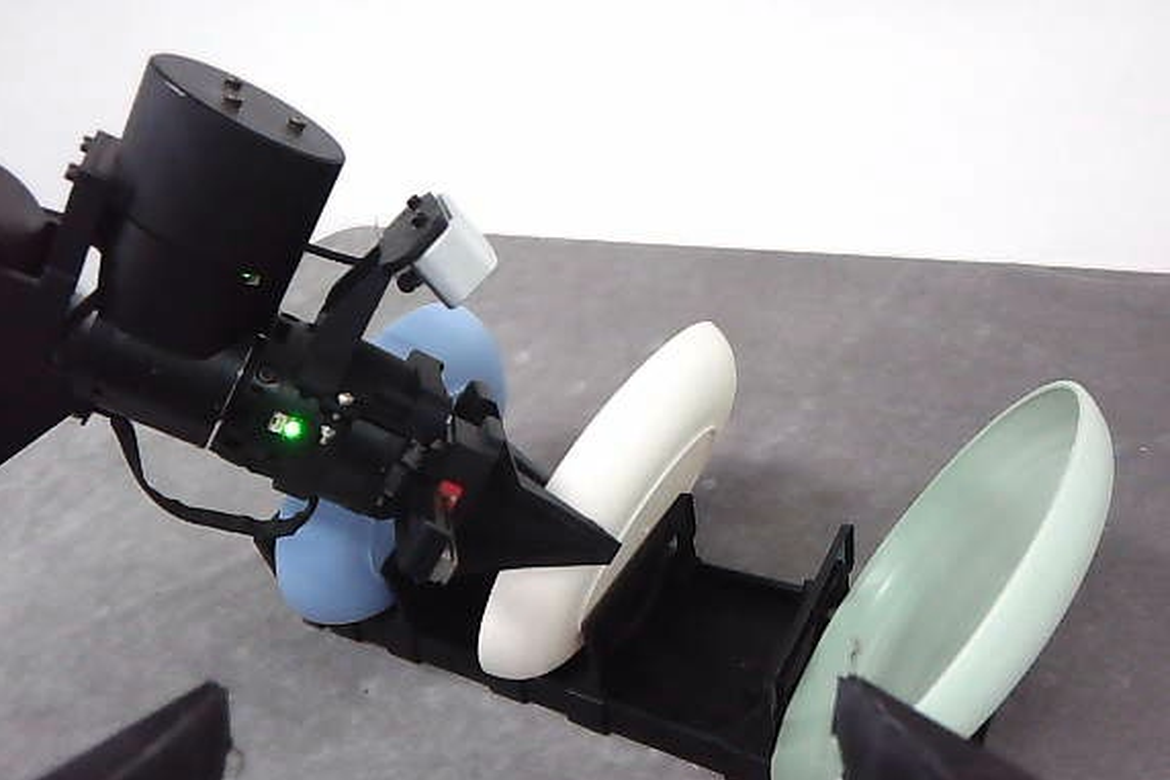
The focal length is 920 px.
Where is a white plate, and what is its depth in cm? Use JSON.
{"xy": [641, 455], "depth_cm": 39.7}
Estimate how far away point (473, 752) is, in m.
0.492
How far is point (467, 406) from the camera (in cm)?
40.0
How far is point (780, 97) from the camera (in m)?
0.725
